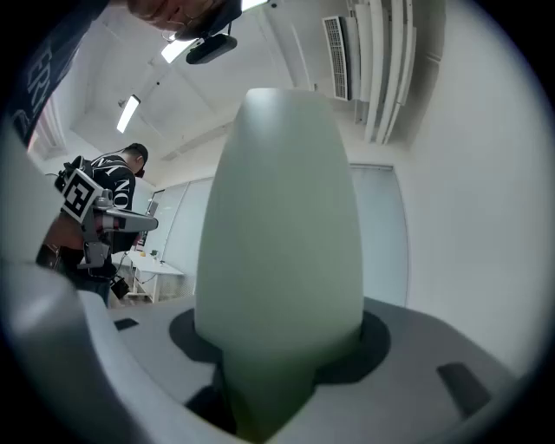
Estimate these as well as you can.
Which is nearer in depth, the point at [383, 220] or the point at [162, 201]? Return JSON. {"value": "point at [383, 220]"}
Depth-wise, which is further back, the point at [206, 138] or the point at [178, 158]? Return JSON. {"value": "point at [178, 158]"}
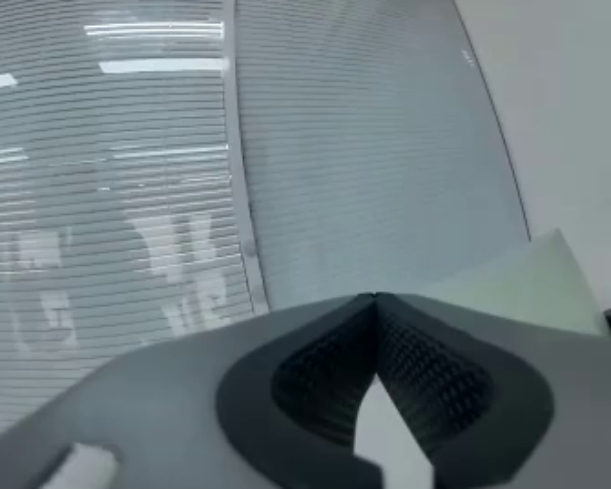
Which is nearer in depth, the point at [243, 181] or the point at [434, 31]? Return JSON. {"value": "point at [243, 181]"}
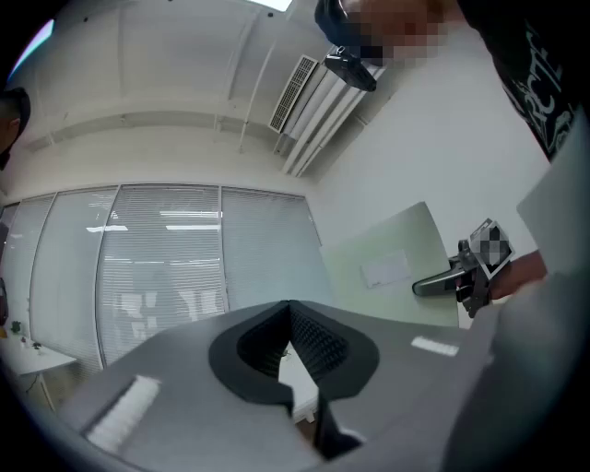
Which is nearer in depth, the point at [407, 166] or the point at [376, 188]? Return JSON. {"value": "point at [407, 166]"}
